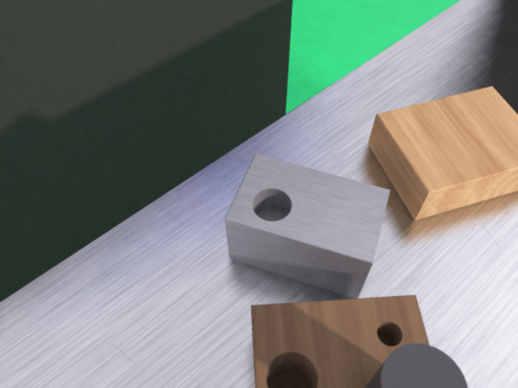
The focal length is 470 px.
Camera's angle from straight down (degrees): 35 deg
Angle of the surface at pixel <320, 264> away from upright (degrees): 0 deg
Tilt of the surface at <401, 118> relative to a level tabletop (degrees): 0 deg
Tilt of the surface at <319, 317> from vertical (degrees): 90 deg
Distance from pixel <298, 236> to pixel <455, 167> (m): 0.12 m
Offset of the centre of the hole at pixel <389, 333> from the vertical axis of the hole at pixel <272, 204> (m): 0.09 m
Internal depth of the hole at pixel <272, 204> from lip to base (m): 0.02 m
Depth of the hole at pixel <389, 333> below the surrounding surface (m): 0.02 m
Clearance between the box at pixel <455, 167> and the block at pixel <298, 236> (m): 0.03 m
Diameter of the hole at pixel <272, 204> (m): 0.02 m
